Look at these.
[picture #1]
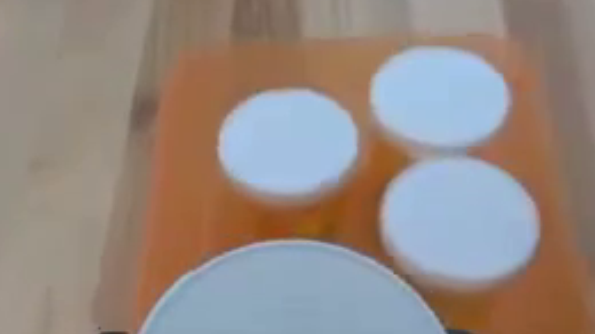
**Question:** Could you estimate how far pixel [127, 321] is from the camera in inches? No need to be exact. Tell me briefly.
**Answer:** Estimated at 11 inches.

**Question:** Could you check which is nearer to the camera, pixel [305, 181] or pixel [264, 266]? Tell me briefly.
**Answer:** Looks like pixel [264, 266].

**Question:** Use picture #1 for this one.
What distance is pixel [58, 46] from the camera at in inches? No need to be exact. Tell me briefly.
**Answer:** Maybe 15 inches.

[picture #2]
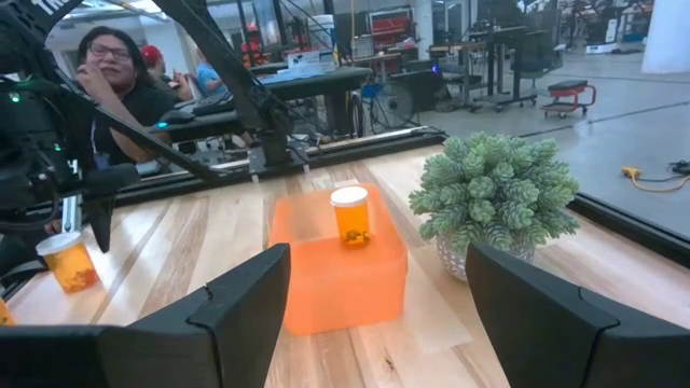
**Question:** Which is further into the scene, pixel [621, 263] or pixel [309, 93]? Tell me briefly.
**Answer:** It would be pixel [309, 93].

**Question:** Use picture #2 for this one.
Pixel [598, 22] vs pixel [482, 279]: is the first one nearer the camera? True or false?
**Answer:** false

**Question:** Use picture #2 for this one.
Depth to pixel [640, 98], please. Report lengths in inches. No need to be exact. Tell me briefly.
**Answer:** Its depth is about 137 inches.

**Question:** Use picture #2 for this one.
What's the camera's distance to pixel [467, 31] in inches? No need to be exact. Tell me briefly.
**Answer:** 139 inches from the camera.

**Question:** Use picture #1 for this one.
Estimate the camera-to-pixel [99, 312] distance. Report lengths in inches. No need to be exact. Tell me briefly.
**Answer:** I'd say 11 inches.

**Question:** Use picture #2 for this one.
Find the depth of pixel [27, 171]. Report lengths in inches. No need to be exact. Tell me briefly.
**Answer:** It's about 14 inches away.

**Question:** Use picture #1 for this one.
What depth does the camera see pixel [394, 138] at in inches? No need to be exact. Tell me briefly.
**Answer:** It's about 10 inches away.

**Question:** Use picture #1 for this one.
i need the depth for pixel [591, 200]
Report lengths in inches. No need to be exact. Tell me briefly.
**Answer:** 12 inches, roughly.

